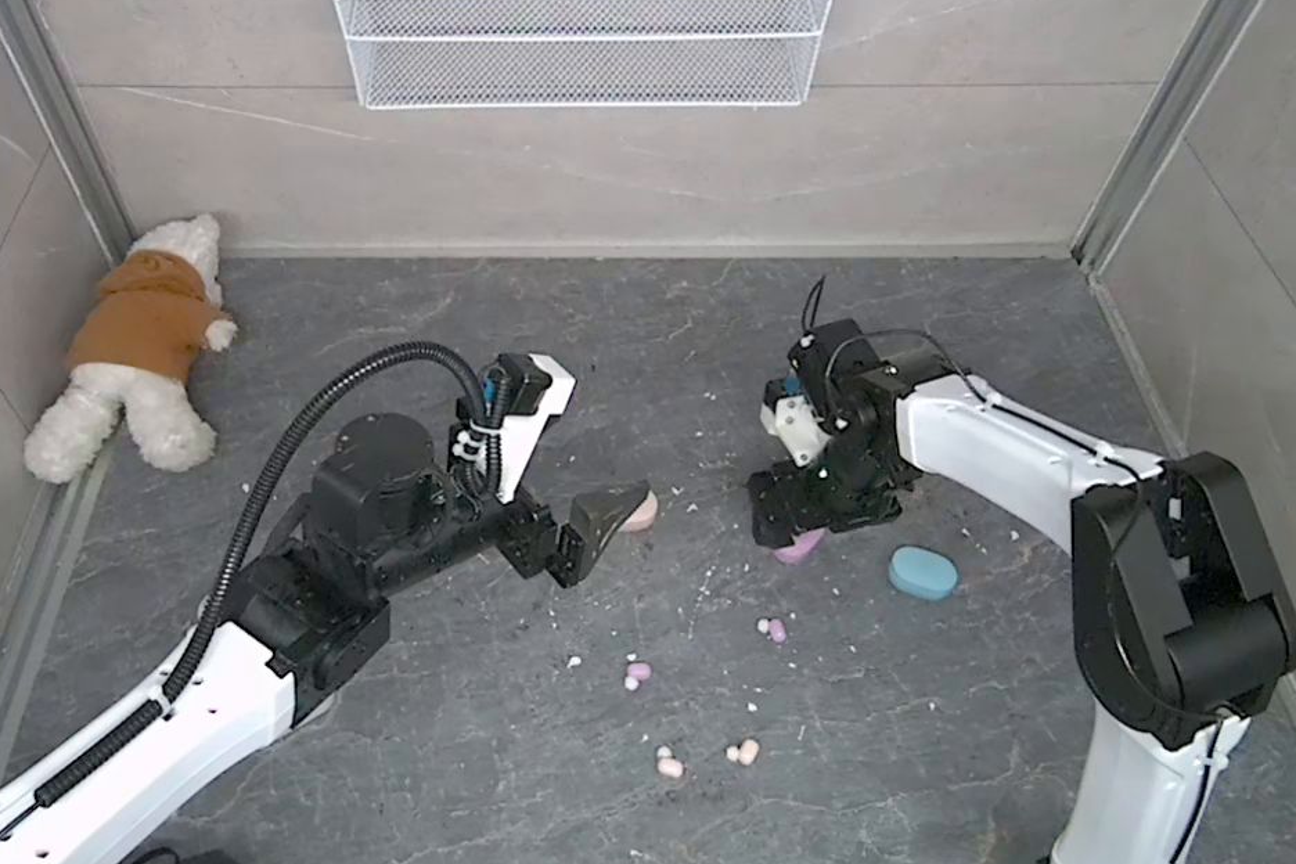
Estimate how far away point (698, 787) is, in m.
0.840
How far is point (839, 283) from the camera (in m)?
1.217
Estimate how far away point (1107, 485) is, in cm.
54.4
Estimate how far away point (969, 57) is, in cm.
106.3
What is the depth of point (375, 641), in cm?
58.7
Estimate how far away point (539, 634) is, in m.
0.924
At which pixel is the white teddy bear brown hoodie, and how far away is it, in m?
(148, 320), 1.070 m
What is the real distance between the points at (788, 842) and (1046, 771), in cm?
23.2
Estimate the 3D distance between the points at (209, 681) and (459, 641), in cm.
42.4
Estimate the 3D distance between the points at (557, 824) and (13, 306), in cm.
72.6
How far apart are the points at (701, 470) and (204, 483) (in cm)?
50.9
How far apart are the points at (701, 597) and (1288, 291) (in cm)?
63.3
